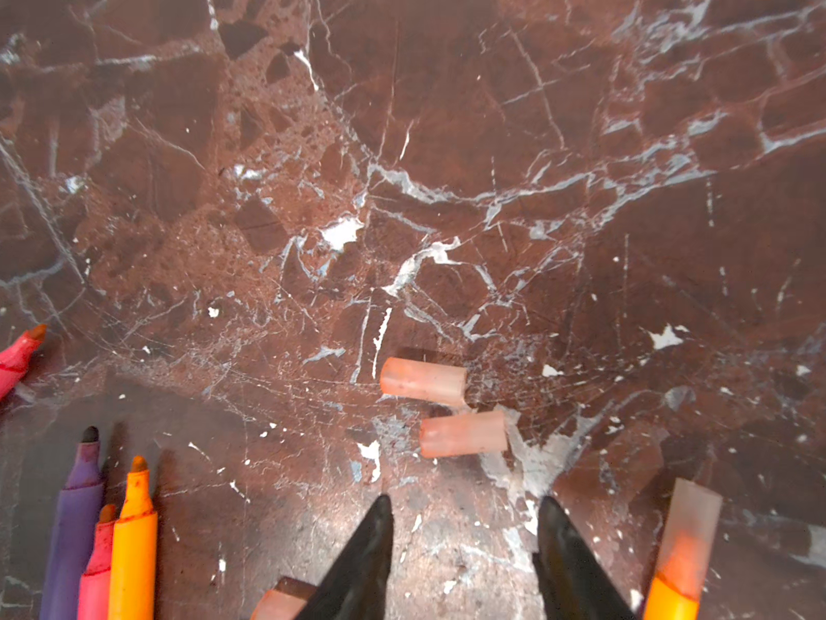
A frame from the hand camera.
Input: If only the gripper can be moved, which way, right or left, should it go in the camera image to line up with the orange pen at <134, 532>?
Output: left
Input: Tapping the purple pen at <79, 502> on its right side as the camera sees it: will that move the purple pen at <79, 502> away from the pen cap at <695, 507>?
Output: yes
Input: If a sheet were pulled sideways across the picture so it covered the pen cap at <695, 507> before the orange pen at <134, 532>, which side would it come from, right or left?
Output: right
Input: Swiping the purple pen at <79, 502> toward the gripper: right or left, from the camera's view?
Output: right
